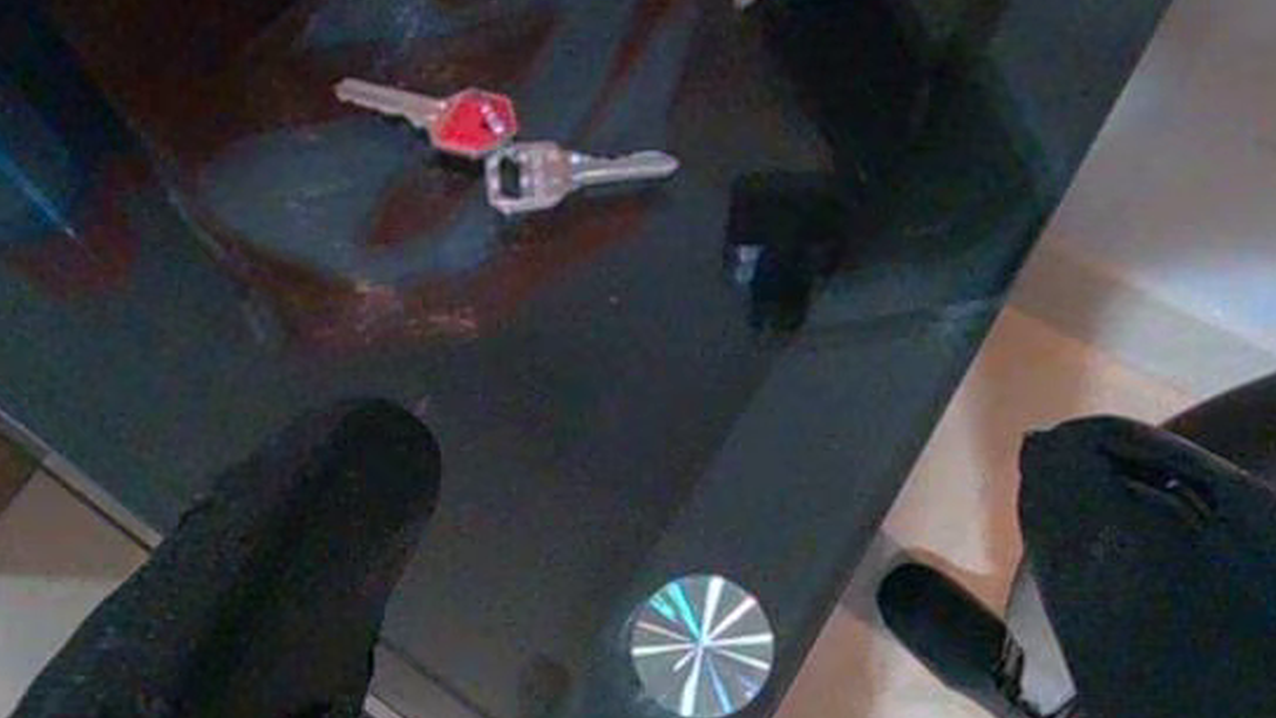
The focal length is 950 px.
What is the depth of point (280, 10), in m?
0.26
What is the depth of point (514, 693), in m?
0.19
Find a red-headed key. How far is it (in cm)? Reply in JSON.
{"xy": [470, 123], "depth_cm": 23.8}
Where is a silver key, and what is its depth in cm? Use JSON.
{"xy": [531, 174], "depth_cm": 23.1}
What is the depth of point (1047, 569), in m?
0.09
